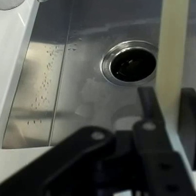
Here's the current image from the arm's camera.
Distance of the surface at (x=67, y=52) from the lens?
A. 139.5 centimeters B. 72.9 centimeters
B
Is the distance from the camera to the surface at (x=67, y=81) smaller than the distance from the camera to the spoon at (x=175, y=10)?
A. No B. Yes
A
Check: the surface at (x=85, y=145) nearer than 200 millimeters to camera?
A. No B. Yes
B
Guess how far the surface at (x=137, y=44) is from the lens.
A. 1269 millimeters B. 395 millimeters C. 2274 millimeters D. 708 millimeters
D
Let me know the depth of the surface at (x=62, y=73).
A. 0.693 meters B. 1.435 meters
A
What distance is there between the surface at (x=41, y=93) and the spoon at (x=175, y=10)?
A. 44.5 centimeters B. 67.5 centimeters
A
